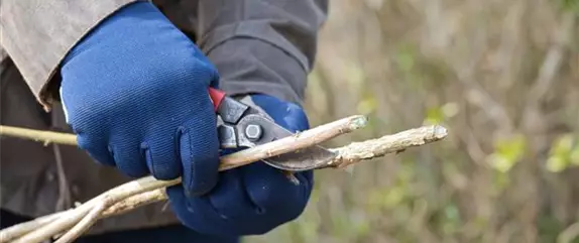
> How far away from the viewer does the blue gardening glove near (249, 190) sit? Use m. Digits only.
1.24
